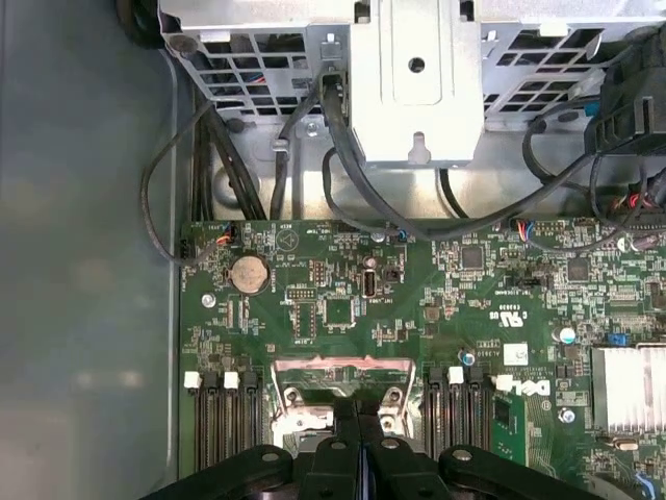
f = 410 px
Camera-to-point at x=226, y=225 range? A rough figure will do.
21 cm
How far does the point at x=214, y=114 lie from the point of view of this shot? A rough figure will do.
23 cm
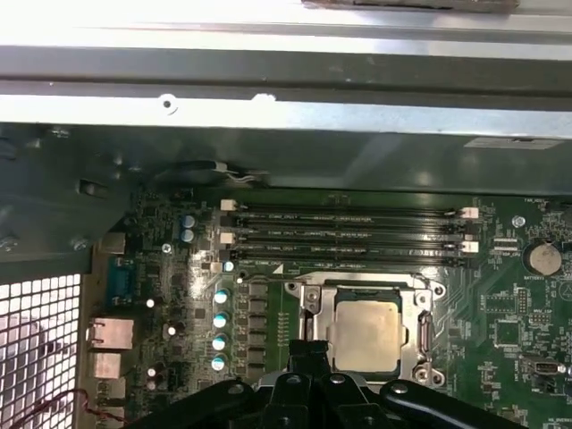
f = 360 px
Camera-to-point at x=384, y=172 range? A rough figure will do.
18 cm
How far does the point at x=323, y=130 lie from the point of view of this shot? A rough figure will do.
8 cm
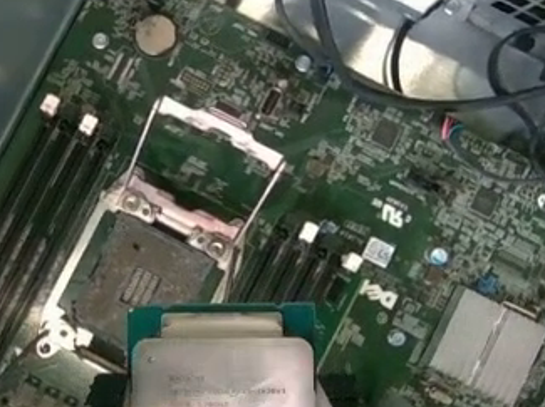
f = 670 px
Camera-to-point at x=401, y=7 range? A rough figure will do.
26 cm
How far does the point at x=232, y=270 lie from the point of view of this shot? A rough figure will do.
32 cm
